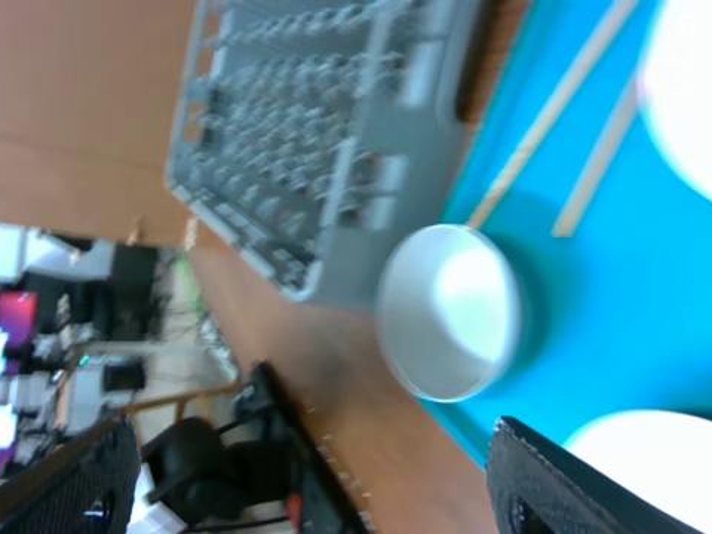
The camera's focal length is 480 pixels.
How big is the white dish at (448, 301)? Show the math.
Physical span ~ 12.0 cm
Edge pixels: (447, 226), (447, 401)
Span in pixels = 401 - 226 = 175 px
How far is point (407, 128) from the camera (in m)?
0.36
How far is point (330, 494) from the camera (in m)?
0.46
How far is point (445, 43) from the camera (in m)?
0.35
